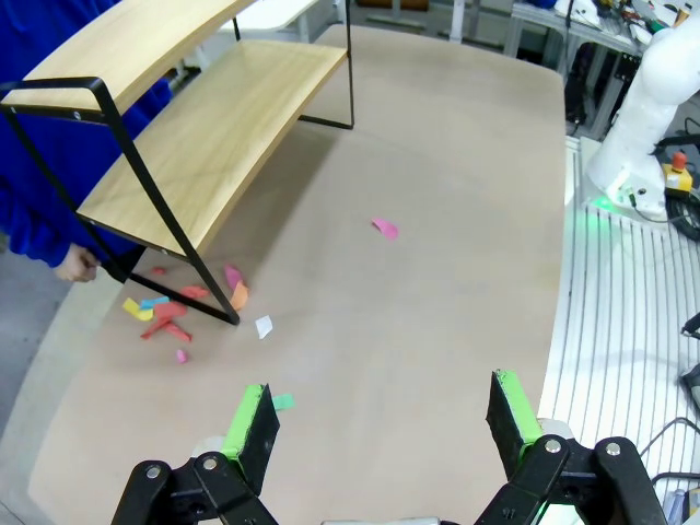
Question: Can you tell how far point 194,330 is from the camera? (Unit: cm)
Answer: Maybe 49.7 cm.

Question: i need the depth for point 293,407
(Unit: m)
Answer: Roughly 0.446 m from the viewpoint.

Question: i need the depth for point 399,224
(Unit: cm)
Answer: Estimated at 57.4 cm.

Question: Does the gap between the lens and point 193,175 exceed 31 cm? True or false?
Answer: True.

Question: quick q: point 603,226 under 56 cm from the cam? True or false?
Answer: False.

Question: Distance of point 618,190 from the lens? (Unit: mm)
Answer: Somewhere near 731 mm.

